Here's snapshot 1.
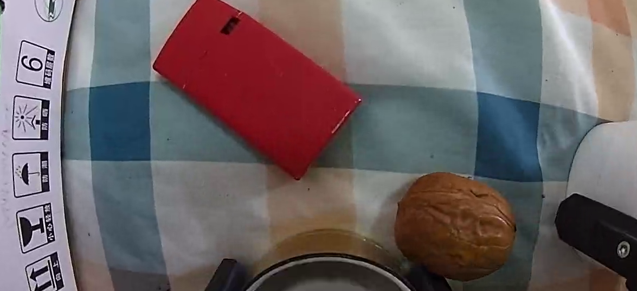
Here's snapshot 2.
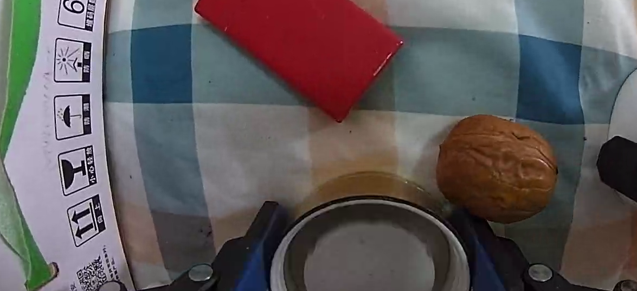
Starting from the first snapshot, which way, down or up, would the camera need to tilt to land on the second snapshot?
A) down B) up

A

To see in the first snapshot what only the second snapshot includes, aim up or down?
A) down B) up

A

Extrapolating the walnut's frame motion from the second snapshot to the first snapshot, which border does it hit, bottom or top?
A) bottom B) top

A

